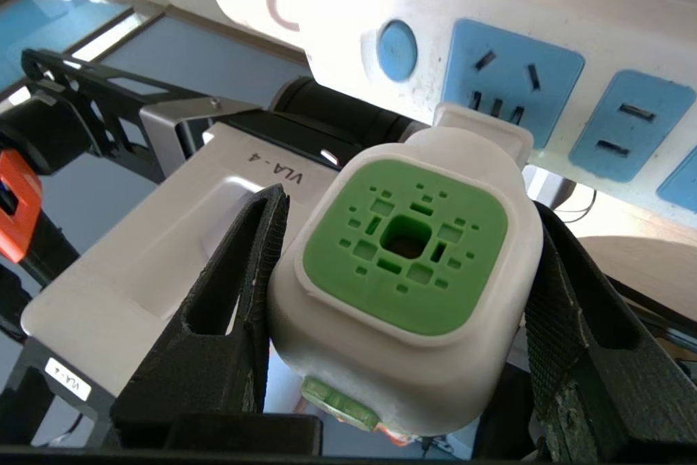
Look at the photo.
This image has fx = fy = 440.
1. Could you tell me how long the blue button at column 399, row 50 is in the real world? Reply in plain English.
I'd guess 0.8in.
